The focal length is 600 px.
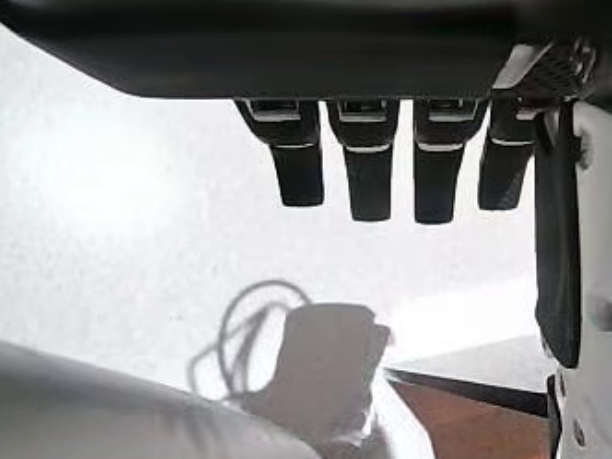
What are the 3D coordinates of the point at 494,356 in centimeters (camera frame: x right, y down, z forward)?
(16.8, 11.5, 51.0)

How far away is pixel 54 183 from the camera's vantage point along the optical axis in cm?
56.8

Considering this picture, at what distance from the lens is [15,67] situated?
60.9 cm

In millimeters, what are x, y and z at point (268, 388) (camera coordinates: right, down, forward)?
(-31, 133, 502)

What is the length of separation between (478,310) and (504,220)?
3.78 inches

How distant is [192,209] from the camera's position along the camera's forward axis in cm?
56.1

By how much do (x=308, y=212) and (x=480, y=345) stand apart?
199mm

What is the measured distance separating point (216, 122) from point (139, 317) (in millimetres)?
196

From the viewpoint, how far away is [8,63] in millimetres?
611

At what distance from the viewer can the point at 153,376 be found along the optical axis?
50.7 cm

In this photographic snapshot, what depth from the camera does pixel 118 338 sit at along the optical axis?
0.518 metres

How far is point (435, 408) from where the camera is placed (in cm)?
49.4

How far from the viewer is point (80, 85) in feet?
1.980

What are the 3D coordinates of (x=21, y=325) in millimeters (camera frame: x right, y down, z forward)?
(-225, 79, 521)

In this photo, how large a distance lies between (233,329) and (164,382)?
6.7 centimetres

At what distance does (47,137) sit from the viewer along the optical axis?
58.4 cm

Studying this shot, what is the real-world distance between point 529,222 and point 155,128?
36.5 cm

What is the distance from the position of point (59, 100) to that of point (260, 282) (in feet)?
0.830
